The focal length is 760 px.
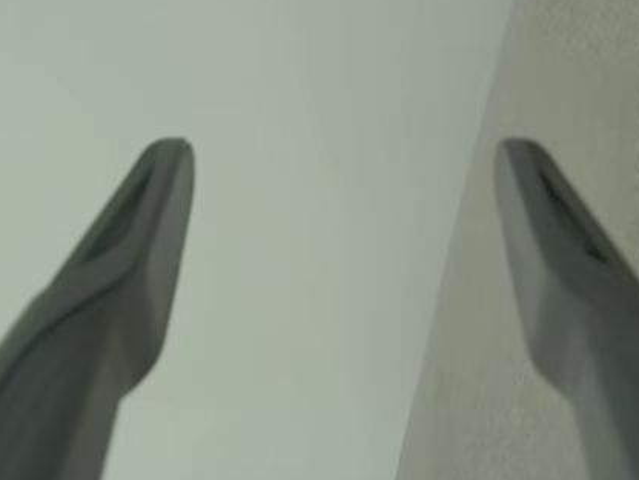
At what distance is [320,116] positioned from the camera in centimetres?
72.7

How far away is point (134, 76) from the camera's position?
696 mm

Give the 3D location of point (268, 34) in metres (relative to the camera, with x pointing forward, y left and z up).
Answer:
(0.664, 0.047, 0.186)

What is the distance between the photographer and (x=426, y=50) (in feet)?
2.21

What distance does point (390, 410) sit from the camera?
1.05 m

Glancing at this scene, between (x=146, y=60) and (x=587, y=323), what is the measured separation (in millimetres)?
659

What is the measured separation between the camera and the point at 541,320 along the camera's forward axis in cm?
8.6

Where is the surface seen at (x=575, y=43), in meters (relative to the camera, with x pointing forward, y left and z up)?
(0.308, -0.109, 0.083)

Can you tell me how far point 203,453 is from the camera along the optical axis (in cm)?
112.2

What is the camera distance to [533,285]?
86mm

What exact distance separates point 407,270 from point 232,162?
245 millimetres

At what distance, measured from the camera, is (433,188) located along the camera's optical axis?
0.79m

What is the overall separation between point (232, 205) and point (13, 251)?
0.26 m

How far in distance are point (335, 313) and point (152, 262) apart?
83.3 centimetres

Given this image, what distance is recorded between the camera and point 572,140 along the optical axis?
0.31 metres

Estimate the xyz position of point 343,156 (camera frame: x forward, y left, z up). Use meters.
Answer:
(0.759, -0.024, 0.086)

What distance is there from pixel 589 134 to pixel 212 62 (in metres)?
0.46

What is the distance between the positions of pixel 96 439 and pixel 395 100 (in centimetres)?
65.7
